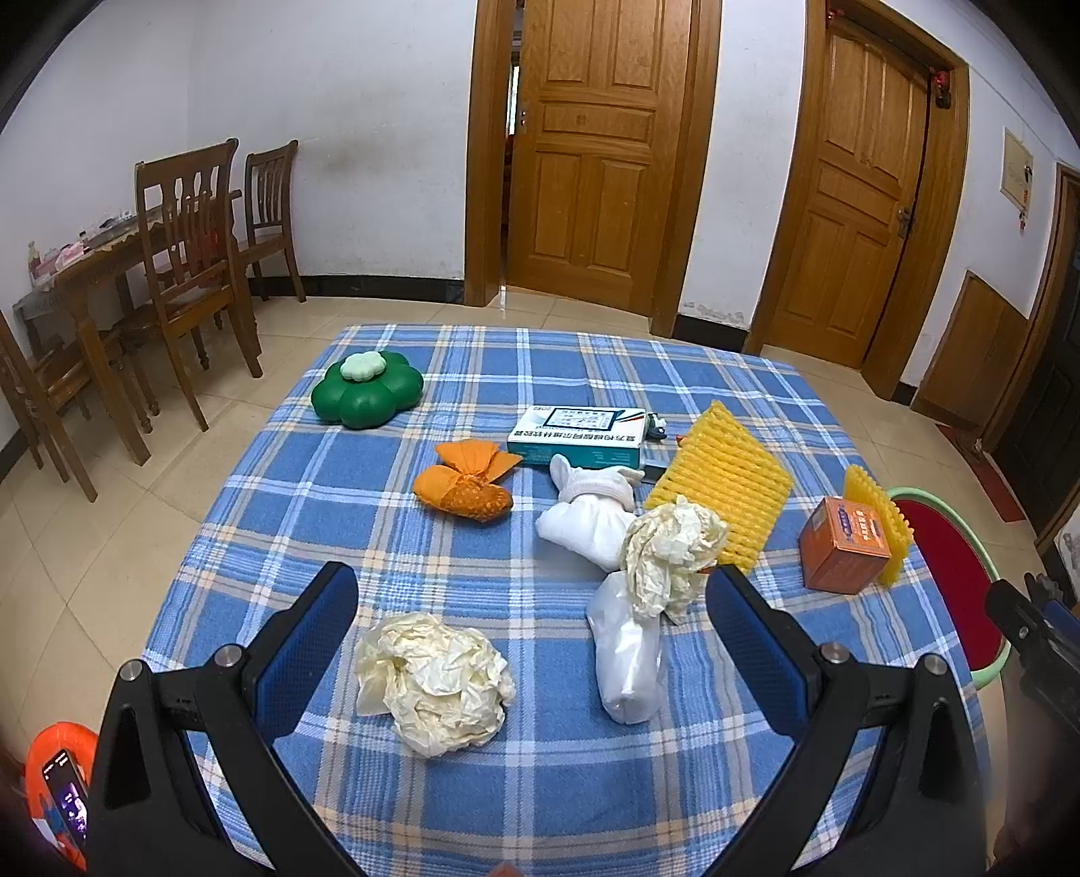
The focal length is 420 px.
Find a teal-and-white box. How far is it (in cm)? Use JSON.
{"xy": [574, 436], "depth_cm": 26.9}
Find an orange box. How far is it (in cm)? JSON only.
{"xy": [844, 547], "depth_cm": 18.8}
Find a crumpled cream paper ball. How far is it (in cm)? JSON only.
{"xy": [433, 682], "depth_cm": 13.0}
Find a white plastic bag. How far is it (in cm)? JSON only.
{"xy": [628, 662], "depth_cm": 15.4}
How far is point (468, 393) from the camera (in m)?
0.36
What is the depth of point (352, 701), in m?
0.16
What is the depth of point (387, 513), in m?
0.25
